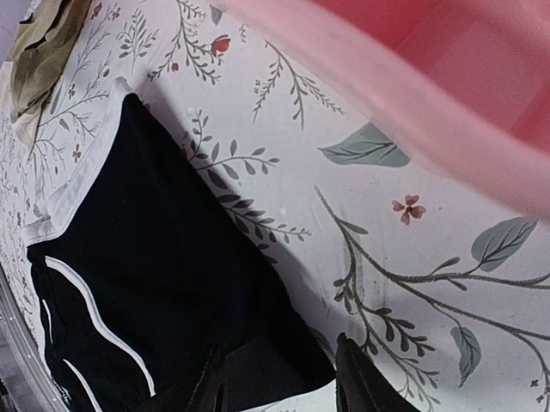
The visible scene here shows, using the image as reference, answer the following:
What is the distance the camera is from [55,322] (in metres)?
0.201

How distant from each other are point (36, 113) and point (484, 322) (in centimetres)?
37.1

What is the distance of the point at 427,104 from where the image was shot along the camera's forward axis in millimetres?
93

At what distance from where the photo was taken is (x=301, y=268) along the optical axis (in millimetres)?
114

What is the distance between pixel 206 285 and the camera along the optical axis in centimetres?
12.7

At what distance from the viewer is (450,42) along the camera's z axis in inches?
3.41

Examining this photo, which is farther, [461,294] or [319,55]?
[319,55]

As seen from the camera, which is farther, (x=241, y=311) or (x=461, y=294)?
(x=241, y=311)

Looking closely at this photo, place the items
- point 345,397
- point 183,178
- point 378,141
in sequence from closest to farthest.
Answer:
point 345,397, point 378,141, point 183,178

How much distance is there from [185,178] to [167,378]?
116mm

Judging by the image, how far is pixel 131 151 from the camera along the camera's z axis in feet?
0.483

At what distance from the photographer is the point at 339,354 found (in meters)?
0.088

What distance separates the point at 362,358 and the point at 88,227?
0.600ft

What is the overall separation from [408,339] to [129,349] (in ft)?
0.519

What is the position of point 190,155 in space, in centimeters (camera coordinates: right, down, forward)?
(-4.2, -2.3, 13.6)

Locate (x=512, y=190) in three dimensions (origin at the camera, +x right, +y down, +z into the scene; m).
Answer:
(0.083, -0.005, 0.080)

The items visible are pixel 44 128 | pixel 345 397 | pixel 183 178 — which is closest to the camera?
pixel 345 397

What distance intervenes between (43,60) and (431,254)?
0.340m

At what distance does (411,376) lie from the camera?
3.71 inches

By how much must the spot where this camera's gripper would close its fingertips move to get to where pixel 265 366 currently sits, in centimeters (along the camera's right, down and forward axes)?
(-0.6, 1.8, 2.0)

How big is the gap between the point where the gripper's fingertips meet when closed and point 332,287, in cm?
3.2

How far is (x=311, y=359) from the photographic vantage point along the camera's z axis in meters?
0.109

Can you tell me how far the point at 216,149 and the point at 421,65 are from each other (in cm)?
9.4

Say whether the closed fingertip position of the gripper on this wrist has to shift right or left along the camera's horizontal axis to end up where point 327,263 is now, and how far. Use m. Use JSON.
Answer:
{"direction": "right", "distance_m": 0.018}

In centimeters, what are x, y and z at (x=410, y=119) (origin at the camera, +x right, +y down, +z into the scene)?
(4.8, -3.1, 9.6)

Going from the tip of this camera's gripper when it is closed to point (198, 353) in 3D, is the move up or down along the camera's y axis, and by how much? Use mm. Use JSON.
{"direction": "down", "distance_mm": 21}
